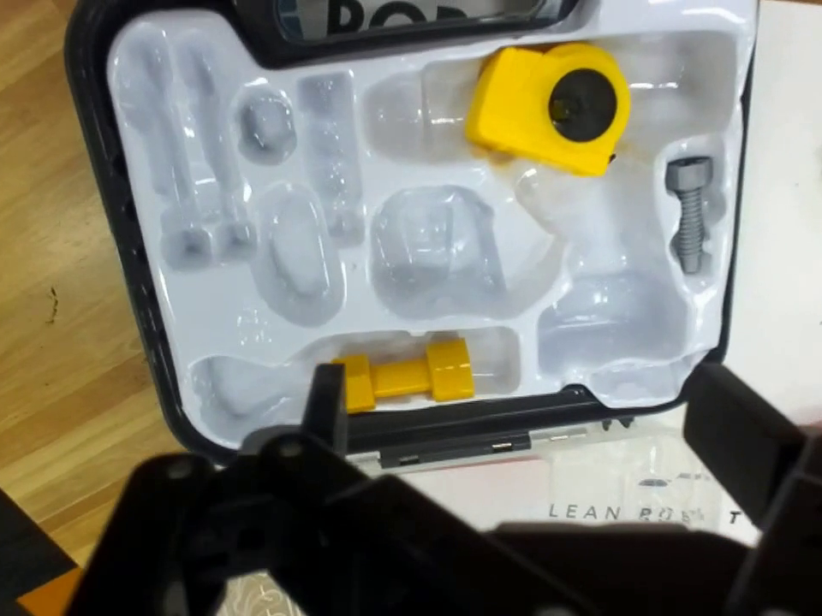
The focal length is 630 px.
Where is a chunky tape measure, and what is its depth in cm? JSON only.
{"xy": [514, 110], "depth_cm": 27.1}
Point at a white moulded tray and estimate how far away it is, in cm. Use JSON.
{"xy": [521, 248], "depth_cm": 30.6}
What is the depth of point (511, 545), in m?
0.089
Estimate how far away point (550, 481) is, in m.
0.390
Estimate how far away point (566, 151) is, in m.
0.277
